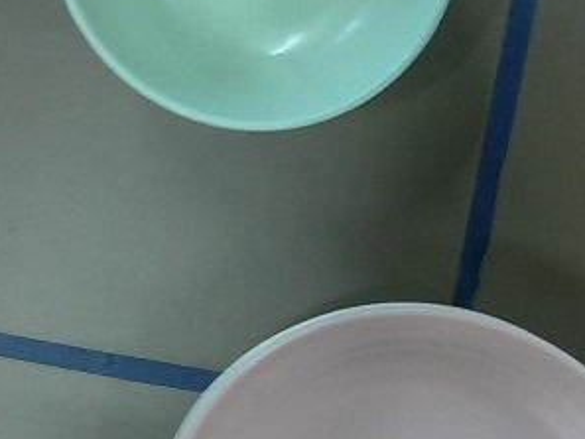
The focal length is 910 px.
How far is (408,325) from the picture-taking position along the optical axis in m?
0.352

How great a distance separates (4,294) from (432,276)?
0.640 ft

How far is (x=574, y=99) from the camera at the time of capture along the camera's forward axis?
0.388 metres

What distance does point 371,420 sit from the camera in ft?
1.274

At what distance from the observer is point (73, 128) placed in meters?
0.410

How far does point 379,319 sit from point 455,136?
0.098 m

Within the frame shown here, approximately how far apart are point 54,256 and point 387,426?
0.168 m

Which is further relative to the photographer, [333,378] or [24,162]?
[24,162]

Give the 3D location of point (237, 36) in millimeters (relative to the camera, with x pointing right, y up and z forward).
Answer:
(-22, 75, 376)

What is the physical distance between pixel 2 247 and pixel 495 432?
0.234 metres

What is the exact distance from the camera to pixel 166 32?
36.5 centimetres

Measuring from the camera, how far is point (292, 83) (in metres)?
0.367

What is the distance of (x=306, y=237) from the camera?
1.357ft

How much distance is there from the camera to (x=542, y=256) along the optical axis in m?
0.402

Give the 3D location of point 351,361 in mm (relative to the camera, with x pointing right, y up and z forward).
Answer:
(24, -58, 372)

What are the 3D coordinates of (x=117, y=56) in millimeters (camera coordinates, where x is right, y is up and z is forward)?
(-64, 60, 338)

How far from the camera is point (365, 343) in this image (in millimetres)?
364

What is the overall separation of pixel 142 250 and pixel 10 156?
0.072 m

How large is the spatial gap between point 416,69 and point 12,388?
0.775 ft

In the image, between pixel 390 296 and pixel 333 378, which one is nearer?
pixel 333 378
